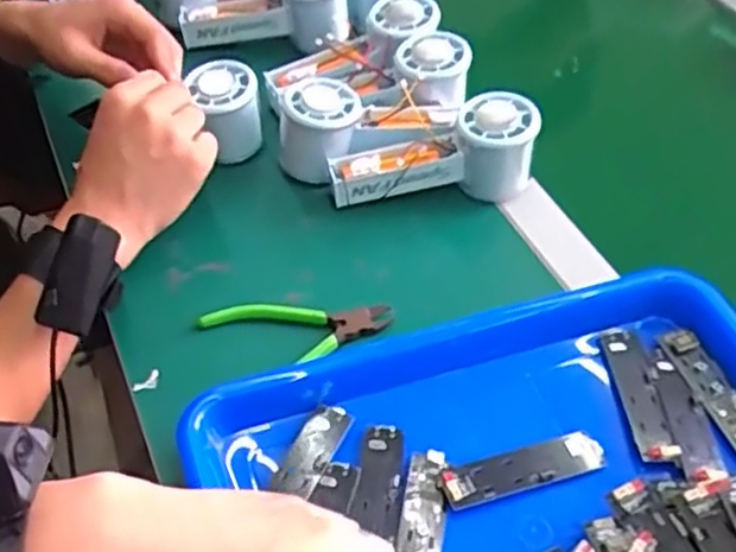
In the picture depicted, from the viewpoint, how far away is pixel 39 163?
835 millimetres

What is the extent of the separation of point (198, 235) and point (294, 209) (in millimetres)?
76

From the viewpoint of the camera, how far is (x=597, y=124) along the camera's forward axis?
187.1 centimetres

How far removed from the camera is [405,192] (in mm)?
605

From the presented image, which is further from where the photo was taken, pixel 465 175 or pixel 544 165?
pixel 544 165

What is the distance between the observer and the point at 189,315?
1.742 ft

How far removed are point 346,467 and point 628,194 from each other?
1734mm

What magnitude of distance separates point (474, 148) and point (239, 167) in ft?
0.604

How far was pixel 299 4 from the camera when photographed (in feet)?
2.382

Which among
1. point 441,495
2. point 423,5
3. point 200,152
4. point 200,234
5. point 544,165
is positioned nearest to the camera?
point 441,495

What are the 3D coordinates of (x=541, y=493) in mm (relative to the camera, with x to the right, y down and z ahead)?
(93, 118, 437)

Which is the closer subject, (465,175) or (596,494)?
(596,494)

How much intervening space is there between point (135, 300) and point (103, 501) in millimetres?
236

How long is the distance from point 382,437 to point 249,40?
434mm

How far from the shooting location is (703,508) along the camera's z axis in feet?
1.356

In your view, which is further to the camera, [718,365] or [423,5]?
[423,5]

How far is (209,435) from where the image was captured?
445mm

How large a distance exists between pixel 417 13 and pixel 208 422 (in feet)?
1.298

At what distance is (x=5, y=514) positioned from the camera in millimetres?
293

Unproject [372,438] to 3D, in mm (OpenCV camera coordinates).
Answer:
(2, 92, 451)

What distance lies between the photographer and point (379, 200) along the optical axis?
1.985 feet

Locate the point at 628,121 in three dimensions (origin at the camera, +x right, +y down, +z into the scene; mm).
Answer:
(567, -336, 1856)

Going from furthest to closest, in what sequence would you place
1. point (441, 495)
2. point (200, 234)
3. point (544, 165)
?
point (544, 165) > point (200, 234) > point (441, 495)
